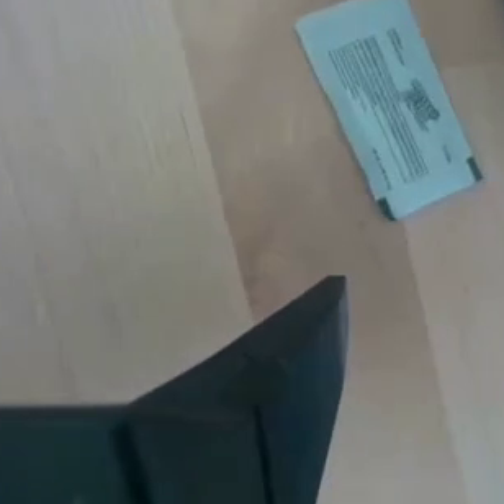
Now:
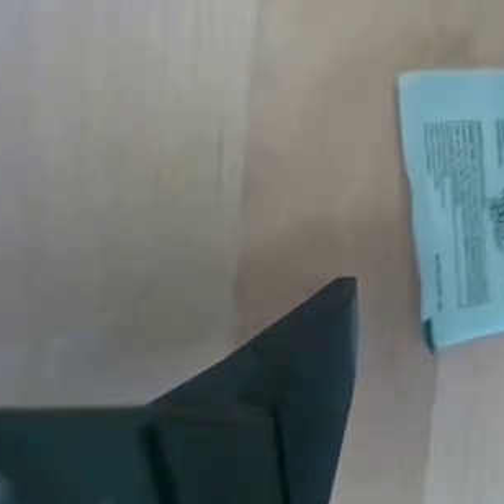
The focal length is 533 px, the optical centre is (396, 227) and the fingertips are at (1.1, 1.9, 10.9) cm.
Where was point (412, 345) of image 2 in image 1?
[376, 221]
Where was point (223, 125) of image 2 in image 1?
[178, 101]
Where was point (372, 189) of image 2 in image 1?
[305, 116]
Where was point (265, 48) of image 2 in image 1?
[188, 27]
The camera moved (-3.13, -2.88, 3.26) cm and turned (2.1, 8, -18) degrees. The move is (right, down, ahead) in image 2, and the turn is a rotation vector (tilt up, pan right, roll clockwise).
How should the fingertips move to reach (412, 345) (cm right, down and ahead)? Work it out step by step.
Match in image 1: (376, 221)
Lens distortion: small
Corrected for the turn = (376, 221) rotated by (-2.1, -8, 18) degrees = (302, 223)
Shift in y = 223 − 345 = -122 px
Pixels from centre = 223 − 227 = -4 px
Depth = (focal length × move down − pixels from centre × move ahead) ÷ shift = (533 × (-2.88) − (-4) × 3.26) ÷ (-122) = (-1535.04 − (-13.04)) ÷ (-122) = -1522 ÷ (-122) = 12.5 cm
Right of the camera = (x − centre x) × depth ÷ focal length = (412 − 396) × 12.5 ÷ 533 = 0.4 cm
Down from the camera = (y − centre y) × depth ÷ focal length = (345 − 227) × 12.5 ÷ 533 = 2.8 cm
From the fingertips = (right, down, depth) − fingertips = (0.4, 2.8, 12.5) − (1.1, 1.9, 10.9) = (-0.7, 0.9, 1.6) cm
Would the fingertips close on that exact spot? maybe
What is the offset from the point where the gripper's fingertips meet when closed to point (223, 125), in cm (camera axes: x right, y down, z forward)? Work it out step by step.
Match in image 1: (178, 101)
Lens distortion: small
Corrected for the turn = (178, 101) rotated by (-2.1, -8, 18) degrees = (140, 38)
Shift in y = 38 − 125 = -87 px
Pixels from centre = 38 − 227 = -189 px
Depth = (focal length × move down − pixels from centre × move ahead) ÷ shift = (533 × (-2.88) − (-189) × 3.26) ÷ (-87) = (-1535.04 − (-616.14)) ÷ (-87) = -918.9 ÷ (-87) = 10.6 cm
Right of the camera = (x − centre x) × depth ÷ focal length = (223 − 396) × 10.6 ÷ 533 = -3.4 cm
Down from the camera = (y − centre y) × depth ÷ focal length = (125 − 227) × 10.6 ÷ 533 = -2.0 cm
From the fingertips = (right, down, depth) − fingertips = (-3.4, -2.0, 10.6) − (1.1, 1.9, 10.9) = (-4.5, -3.9, -0.3) cm
Would the fingertips close on that exact spot? no
